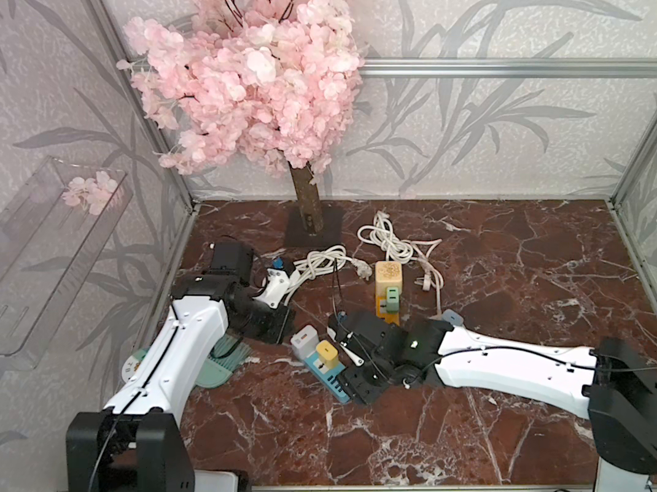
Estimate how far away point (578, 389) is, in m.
0.465
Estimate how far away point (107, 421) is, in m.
0.425
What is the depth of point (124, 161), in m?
0.991
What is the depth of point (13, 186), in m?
0.695
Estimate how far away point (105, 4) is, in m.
0.863
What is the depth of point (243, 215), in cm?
120.2
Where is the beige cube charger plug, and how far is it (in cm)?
(388, 273), 97.1 cm
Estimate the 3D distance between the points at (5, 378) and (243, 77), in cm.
58.0
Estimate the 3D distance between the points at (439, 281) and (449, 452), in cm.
35.5
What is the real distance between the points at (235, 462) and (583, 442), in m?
0.638
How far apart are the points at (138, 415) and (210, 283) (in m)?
0.203
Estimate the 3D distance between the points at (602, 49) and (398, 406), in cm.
84.8
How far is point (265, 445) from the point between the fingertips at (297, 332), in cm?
21.5
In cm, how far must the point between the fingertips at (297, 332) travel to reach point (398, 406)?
24.4
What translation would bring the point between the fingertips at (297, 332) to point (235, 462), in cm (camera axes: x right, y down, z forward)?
-10.7, 22.9, -2.5
